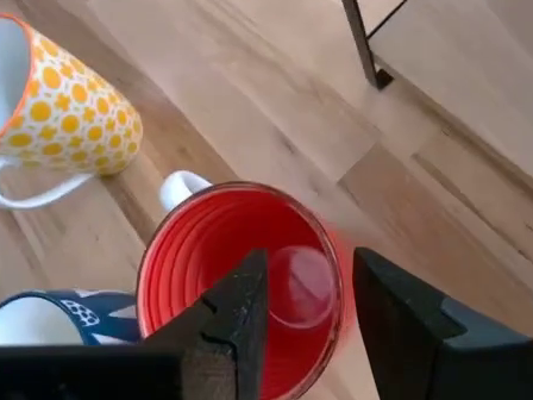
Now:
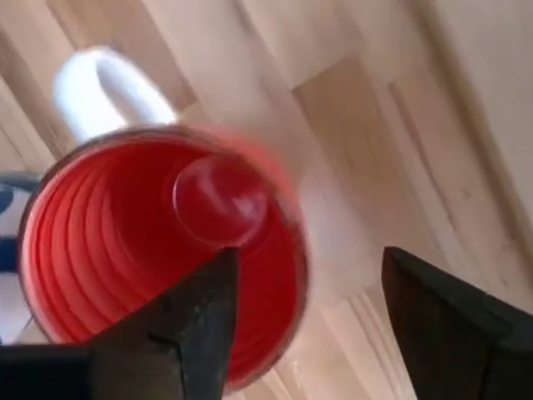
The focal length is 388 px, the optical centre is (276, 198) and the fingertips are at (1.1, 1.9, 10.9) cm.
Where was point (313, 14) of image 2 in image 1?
[340, 127]
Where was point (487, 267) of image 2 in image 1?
out of view
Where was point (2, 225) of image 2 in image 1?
[131, 311]
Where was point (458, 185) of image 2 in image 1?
[517, 221]
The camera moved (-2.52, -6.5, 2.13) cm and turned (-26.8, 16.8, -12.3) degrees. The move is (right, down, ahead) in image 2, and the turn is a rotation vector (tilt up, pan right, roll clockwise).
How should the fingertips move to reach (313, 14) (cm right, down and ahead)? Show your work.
Match in image 1: (340, 127)
Lens distortion: small
Without the rotation = (340, 127) rotated by (26.8, -16.8, 12.3) degrees = (265, -86)
Parallax in y = -86 - 14 = -100 px
Pixels from centre = -86 - 198 = -284 px
Depth = (focal length * move down - pixels from centre * move ahead) / parallax = (388 * (-6.5) - (-284) * 2.13) / (-100) = (-2522 - (-604.92)) / (-100) = -1917.08 / (-100) = 19.2 cm
Right of the camera = (x - centre x) * depth / focal length = (313 - 276) * 19.2 / 388 = 1.8 cm
Down from the camera = (y - centre y) * depth / focal length = (14 - 198) * 19.2 / 388 = -9.1 cm
From the fingertips = (right, down, depth) - fingertips = (1.8, -9.1, 19.2) - (1.1, 1.9, 10.9) = (0.7, -11.0, 8.3) cm
Between the fingers? no
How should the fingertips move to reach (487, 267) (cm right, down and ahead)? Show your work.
Match in image 1: out of view, so can't triangulate
Estimated depth ≈ 21.6 cm
Right of the camera = (x - centre x) * depth / focal length = (487 - 276) * 21.6 / 388 = 11.7 cm
Down from the camera = (y - centre y) * depth / focal length = (267 - 198) * 21.6 / 388 = 3.8 cm
From the fingertips = (right, down, depth) - fingertips = (11.7, 3.8, 21.6) - (1.1, 1.9, 10.9) = (10.6, 1.9, 10.7) cm
Between the fingers? no
